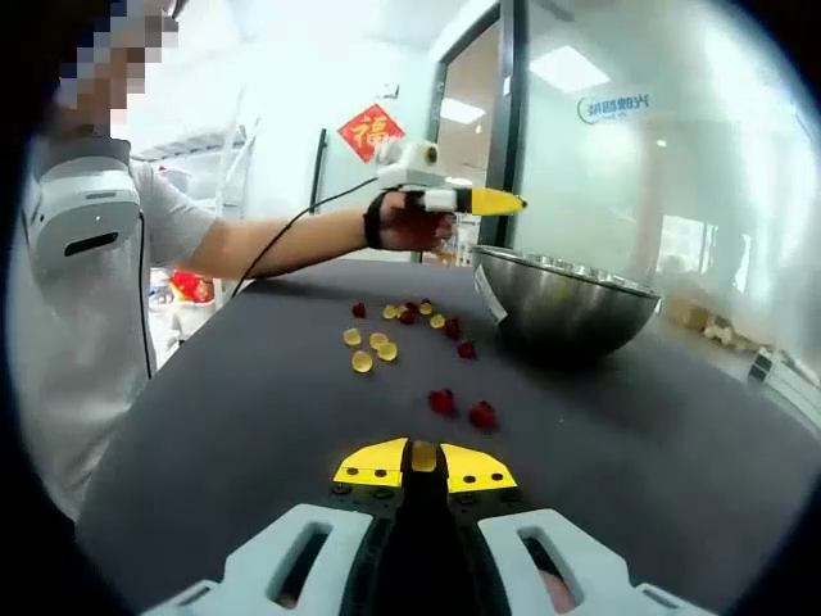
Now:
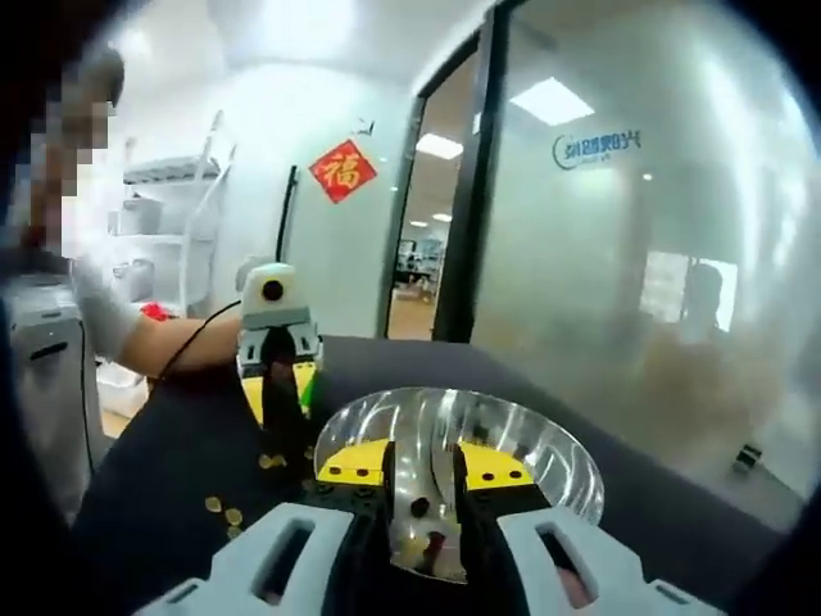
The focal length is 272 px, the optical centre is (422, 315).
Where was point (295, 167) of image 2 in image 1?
[325, 130]
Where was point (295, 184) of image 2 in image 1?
[325, 146]
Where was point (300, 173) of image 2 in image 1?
[330, 136]
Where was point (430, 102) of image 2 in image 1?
[451, 68]
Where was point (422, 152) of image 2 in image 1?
[443, 116]
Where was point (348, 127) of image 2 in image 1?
[373, 92]
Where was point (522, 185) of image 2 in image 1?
[552, 138]
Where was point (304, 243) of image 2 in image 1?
[337, 200]
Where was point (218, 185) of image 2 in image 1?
[245, 153]
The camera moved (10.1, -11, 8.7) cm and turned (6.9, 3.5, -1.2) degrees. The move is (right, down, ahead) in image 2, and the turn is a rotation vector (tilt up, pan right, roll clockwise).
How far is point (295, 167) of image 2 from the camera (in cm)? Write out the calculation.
Same point in image 1: (325, 130)
Lens distortion: too large to triangulate
Estimated depth ≈ 143.7 cm
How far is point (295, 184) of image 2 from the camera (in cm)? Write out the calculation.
Same point in image 1: (325, 146)
Lens distortion: too large to triangulate
Estimated depth ≈ 149.6 cm
